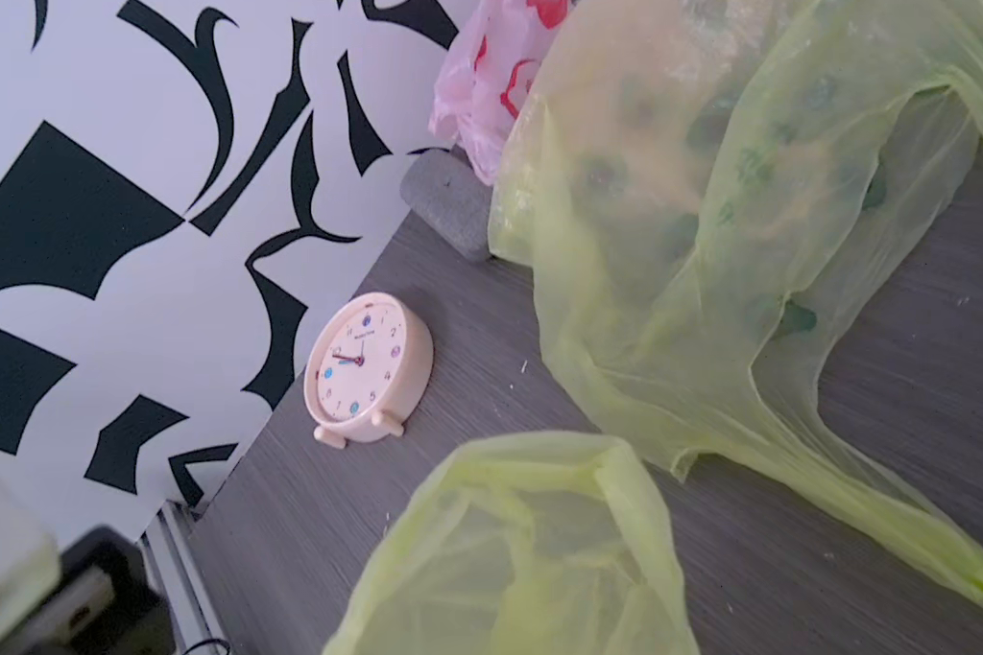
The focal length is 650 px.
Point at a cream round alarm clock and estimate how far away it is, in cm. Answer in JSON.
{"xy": [370, 361], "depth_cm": 56.3}
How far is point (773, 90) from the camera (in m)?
0.424
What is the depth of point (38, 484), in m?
0.623
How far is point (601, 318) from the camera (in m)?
0.437
